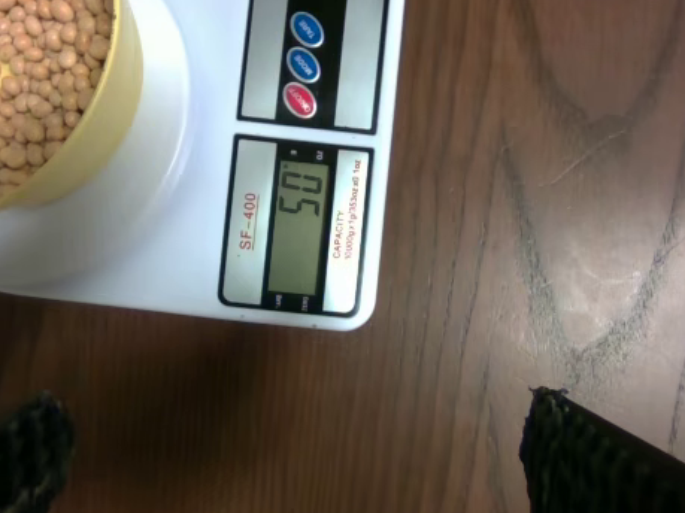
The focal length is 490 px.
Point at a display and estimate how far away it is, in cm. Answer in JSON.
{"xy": [303, 176], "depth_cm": 19.6}
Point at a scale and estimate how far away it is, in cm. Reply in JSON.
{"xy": [220, 228], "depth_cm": 19.4}
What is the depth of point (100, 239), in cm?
18.8
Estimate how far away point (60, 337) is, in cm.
21.9
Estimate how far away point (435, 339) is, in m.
0.203
